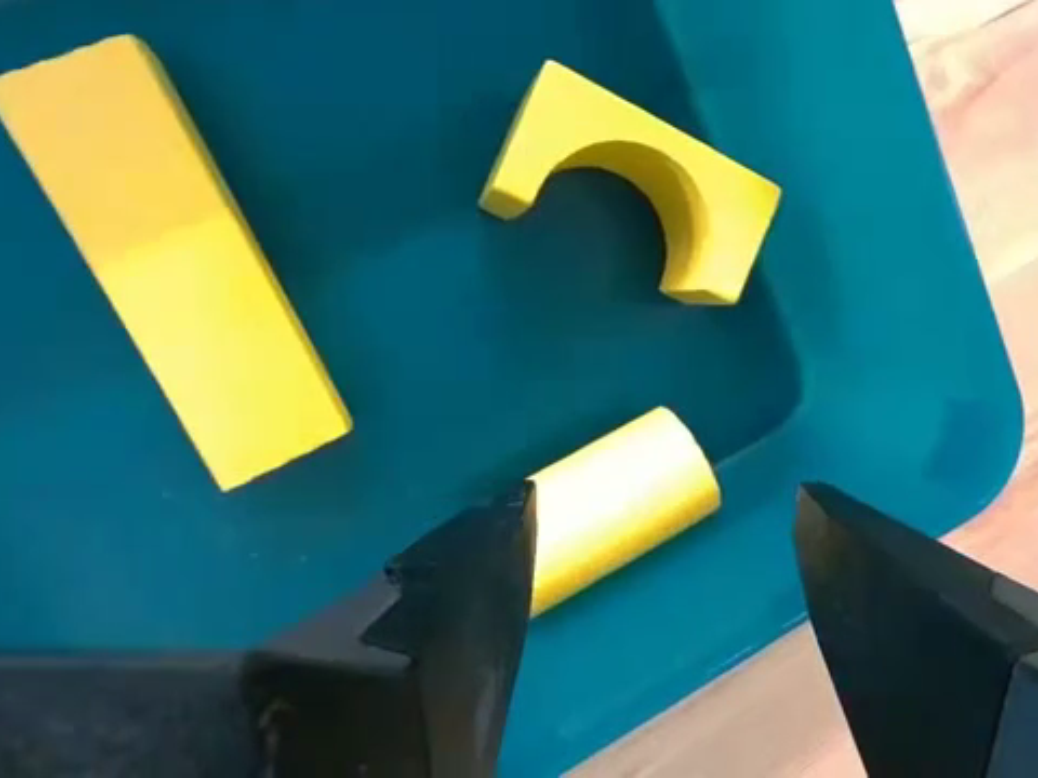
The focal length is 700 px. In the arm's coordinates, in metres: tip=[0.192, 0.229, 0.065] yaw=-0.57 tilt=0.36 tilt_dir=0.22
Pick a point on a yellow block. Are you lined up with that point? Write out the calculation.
Yellow block: pixel (87, 106)
Where the gripper would land: (594, 454)
Gap right in the image ~ -0.101 m
Gap up in the image ~ 0.073 m
Image right, in the arm's axes = (cos(yaw), sin(yaw)) = (cos(-0.57), sin(-0.57)) = (0.842, -0.540)
Image up, in the arm's axes = (-sin(yaw), cos(yaw)) = (0.540, 0.842)
Move = gap right * image right + gap up * image up = -0.101 * (0.842, -0.540) + 0.073 * (0.540, 0.842) = (-0.046, 0.116) m
Goal = tip + move = (0.192, 0.229) + (-0.046, 0.116) = (0.146, 0.345) m
Length of the move = sqrt((-0.046)**2 + 0.116**2) = 0.125 m
Lined up (within 0.02 m)? 0.125 >= 0.02, so no
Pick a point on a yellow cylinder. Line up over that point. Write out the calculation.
Yellow cylinder: pixel (632, 489)
Where the gripper would land: (594, 454)
Gap right in the image ~ 0.007 m
Gap up in the image ~ -0.007 m
Image right, in the arm's axes = (cos(yaw), sin(yaw)) = (cos(-0.57), sin(-0.57)) = (0.842, -0.540)
Image up, in the arm's axes = (-sin(yaw), cos(yaw)) = (0.540, 0.842)
Move = gap right * image right + gap up * image up = 0.007 * (0.842, -0.540) + (-0.007) * (0.540, 0.842) = (0.002, -0.010) m
Goal = tip + move = (0.192, 0.229) + (0.002, -0.010) = (0.194, 0.219) m
Length of the move = sqrt(0.002**2 + (-0.010)**2) = 0.010 m
Already lined up (within 0.02 m)? 0.010 < 0.02, so yes
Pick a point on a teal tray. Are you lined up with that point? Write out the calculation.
Teal tray: pixel (502, 336)
Where the gripper would land: (594, 454)
Gap right in the image ~ -0.019 m
Gap up in the image ~ 0.028 m
Image right, in the arm's axes = (cos(yaw), sin(yaw)) = (cos(-0.57), sin(-0.57)) = (0.842, -0.540)
Image up, in the arm's axes = (-sin(yaw), cos(yaw)) = (0.540, 0.842)
Move = gap right * image right + gap up * image up = -0.019 * (0.842, -0.540) + 0.028 * (0.540, 0.842) = (-0.001, 0.034) m
Goal = tip + move = (0.192, 0.229) + (-0.001, 0.034) = (0.191, 0.263) m
Length of the move = sqrt((-0.001)**2 + 0.034**2) = 0.034 m
Lined up (within 0.02 m)? 0.034 >= 0.02, so no
